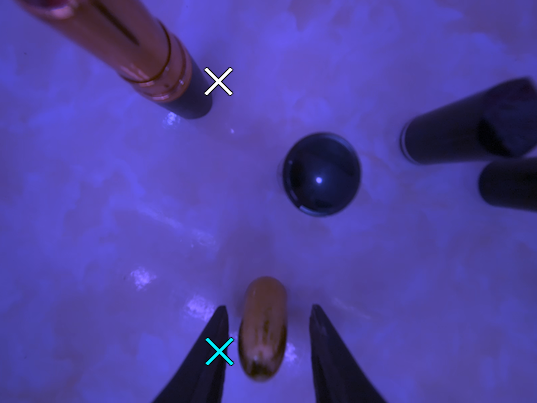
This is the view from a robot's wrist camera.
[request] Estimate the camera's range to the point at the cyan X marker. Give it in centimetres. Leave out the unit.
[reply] 8.1
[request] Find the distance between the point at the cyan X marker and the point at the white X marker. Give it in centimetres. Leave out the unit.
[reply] 9.8
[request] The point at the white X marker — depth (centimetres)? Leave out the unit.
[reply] 9.5
